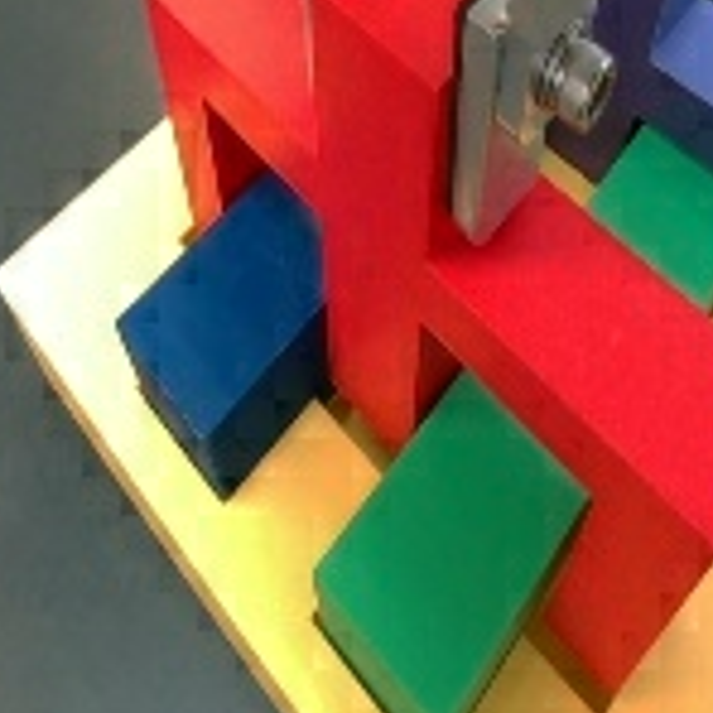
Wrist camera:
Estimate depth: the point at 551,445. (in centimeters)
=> Approximately 14.4 cm.
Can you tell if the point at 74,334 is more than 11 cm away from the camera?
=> Yes.
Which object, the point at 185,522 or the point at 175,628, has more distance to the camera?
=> The point at 175,628.
